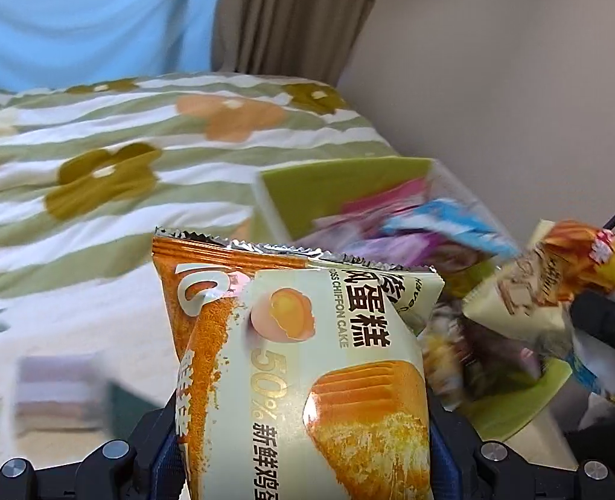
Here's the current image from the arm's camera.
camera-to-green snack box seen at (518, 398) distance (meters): 0.28
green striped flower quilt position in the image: (66, 156)
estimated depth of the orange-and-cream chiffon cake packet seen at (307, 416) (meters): 0.08
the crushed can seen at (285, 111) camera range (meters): not in the image
